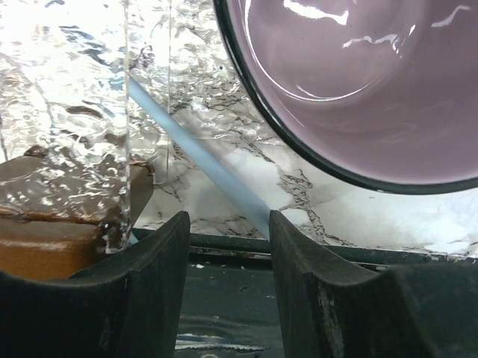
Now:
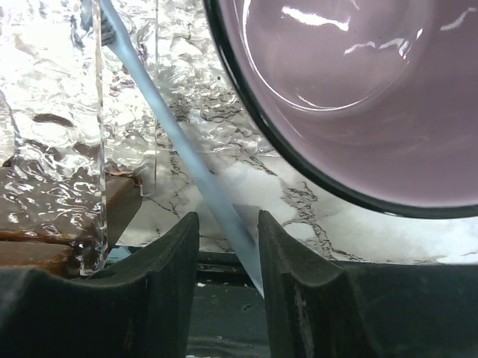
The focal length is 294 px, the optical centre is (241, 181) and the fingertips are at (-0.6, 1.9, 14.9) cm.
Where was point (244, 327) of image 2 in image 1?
[240, 307]
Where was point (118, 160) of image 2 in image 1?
[132, 150]
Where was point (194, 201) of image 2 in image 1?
[195, 186]
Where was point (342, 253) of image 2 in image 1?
[335, 238]
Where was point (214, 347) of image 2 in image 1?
[211, 326]
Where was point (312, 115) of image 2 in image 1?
[310, 105]
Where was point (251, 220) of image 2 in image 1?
[250, 205]
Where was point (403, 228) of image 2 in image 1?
[393, 215]
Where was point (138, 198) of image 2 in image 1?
[151, 186]
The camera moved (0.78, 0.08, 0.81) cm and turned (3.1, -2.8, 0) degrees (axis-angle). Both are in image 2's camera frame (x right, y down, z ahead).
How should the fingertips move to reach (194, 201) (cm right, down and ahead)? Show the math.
In image 1: (195, 186)
Lens distortion: small
Corrected for the turn = (195, 186) rotated by (-3.1, 2.8, 0) degrees = (210, 202)
Disparity in x = 210 - 194 = 16 px
Pixels from centre = 210 - 241 = -31 px
Depth = (focal length × move right - pixels from centre × move ahead) / disparity = (294 × 0.78 - (-31) × 0.81) / 16 = (229.32 - (-25.11)) / 16 = 254.43 / 16 = 15.9 cm
Right of the camera = (x - centre x) × depth / focal length = (194 - 241) × 15.9 / 294 = -2.5 cm
Down from the camera = (y - centre y) × depth / focal length = (201 - 181) × 15.9 / 294 = 1.1 cm
From the fingertips = (right, down, depth) - fingertips = (-2.5, 1.1, 15.9) - (-0.6, 1.9, 14.9) = (-1.9, -0.8, 1.0) cm
Between the fingers? maybe
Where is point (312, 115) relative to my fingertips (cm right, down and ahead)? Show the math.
In image 1: (310, 105)
Lens distortion: small
Corrected for the turn = (310, 105) rotated by (-3.1, 2.8, 0) degrees = (324, 121)
Disparity in x = 324 - 312 = 12 px
Pixels from centre = 324 - 241 = 83 px
Depth = (focal length × move right - pixels from centre × move ahead) / disparity = (294 × 0.78 - 83 × 0.81) / 12 = (229.32 - 67.23) / 12 = 162.09 / 12 = 13.5 cm
Right of the camera = (x - centre x) × depth / focal length = (312 - 241) × 13.5 / 294 = 3.3 cm
Down from the camera = (y - centre y) × depth / focal length = (115 - 181) × 13.5 / 294 = -3.0 cm
From the fingertips = (right, down, depth) - fingertips = (3.3, -3.0, 13.5) - (-0.6, 1.9, 14.9) = (3.9, -4.9, -1.4) cm
Between the fingers? no
